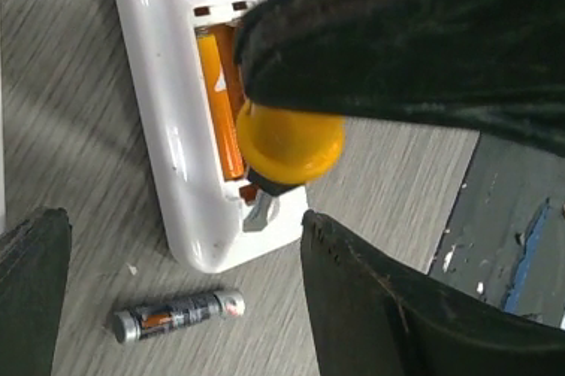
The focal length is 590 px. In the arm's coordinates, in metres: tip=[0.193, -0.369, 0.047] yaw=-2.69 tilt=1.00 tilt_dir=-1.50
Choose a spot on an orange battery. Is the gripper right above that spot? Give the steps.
Orange battery: at (220, 106)
Spot straight below the gripper: (131, 213)
Gap right in the picture ≈ 0.020 m
Gap up in the picture ≈ 0.032 m
Picture right, in the arm's axes = (cos(yaw), sin(yaw)) = (cos(-2.69), sin(-2.69)) = (-0.900, -0.436)
Picture up, in the arm's axes = (-sin(yaw), cos(yaw)) = (0.436, -0.900)
Move = gap right × picture right + gap up × picture up = 0.020 × (-0.900, -0.436) + 0.032 × (0.436, -0.900) = (-0.004, -0.038) m
Target = tip + move = (0.193, -0.369) + (-0.004, -0.038) = (0.189, -0.407) m
Length of the move = √((-0.004)² + (-0.038)²) = 0.038 m
Lined up (within 0.02 m)? 0.038 ≥ 0.02, so no
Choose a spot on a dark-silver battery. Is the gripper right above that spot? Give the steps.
Dark-silver battery: at (151, 320)
Spot straight below the gripper: (131, 213)
Gap right in the picture ≈ 0.005 m
Gap up in the picture ≈ -0.031 m
Picture right, in the arm's axes = (cos(yaw), sin(yaw)) = (cos(-2.69), sin(-2.69)) = (-0.900, -0.436)
Picture up, in the arm's axes = (-sin(yaw), cos(yaw)) = (0.436, -0.900)
Move = gap right × picture right + gap up × picture up = 0.005 × (-0.900, -0.436) + (-0.031) × (0.436, -0.900) = (-0.018, 0.026) m
Target = tip + move = (0.193, -0.369) + (-0.018, 0.026) = (0.175, -0.343) m
Length of the move = √((-0.018)² + 0.026²) = 0.032 m
Lined up (within 0.02 m)? 0.032 ≥ 0.02, so no
